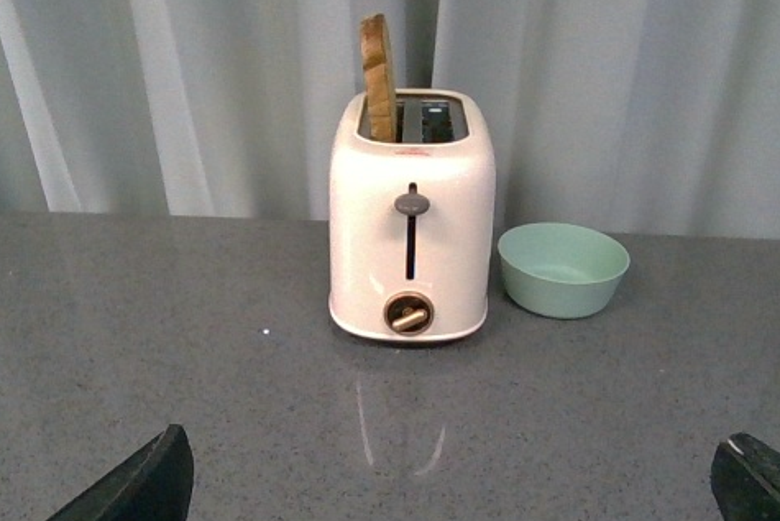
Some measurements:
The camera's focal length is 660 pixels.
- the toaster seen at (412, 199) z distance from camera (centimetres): 45.3
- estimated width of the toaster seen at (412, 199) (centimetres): 12.3
